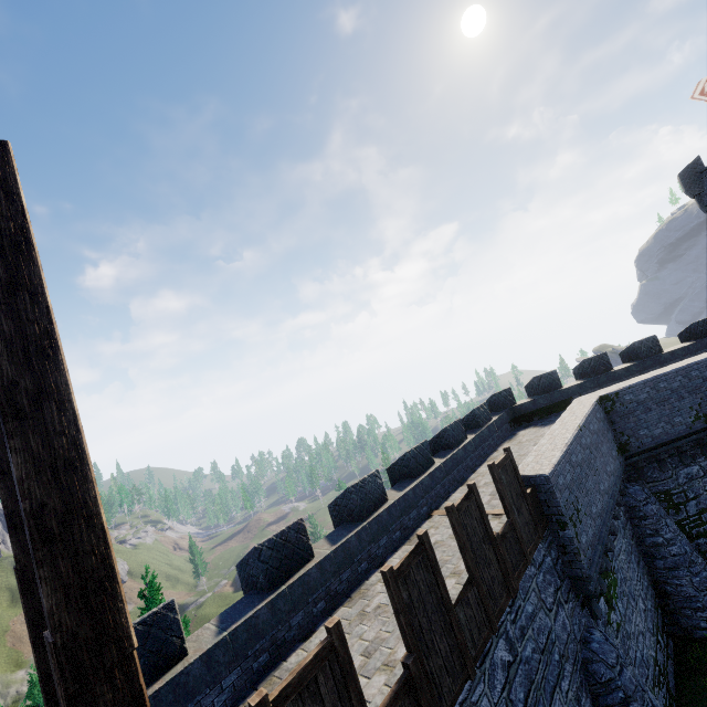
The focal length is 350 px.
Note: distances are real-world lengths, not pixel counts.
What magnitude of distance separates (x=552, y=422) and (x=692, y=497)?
5721mm

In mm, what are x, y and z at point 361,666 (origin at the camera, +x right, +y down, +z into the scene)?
(141, 5347, 6035)

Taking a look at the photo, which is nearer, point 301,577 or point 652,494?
point 301,577

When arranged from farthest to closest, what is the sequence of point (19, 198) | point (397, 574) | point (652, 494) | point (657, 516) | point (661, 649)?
point (652, 494)
point (657, 516)
point (661, 649)
point (397, 574)
point (19, 198)

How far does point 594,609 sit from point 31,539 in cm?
1171

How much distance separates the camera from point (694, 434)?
48.1 feet

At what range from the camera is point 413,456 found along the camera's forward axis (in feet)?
39.8

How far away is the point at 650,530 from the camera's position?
44.1ft

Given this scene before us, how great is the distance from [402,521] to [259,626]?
481 centimetres

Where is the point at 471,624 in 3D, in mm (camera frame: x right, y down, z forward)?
(1905, 4390, 5723)

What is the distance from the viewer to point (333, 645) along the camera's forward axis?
4004 millimetres

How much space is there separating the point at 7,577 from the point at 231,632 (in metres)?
100

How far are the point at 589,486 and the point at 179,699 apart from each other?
36.0 feet

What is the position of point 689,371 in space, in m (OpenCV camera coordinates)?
(14.10, 0.76, 14.82)

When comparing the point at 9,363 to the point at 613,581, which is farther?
the point at 613,581

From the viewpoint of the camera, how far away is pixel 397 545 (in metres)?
9.91

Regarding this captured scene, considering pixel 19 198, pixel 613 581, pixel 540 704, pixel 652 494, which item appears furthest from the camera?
pixel 652 494

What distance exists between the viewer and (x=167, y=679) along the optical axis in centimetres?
568

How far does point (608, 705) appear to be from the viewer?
7.61 metres

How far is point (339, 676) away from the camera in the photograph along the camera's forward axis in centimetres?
397

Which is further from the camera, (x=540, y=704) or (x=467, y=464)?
(x=467, y=464)

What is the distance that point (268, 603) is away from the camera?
7078mm

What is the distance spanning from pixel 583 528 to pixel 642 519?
7095 mm
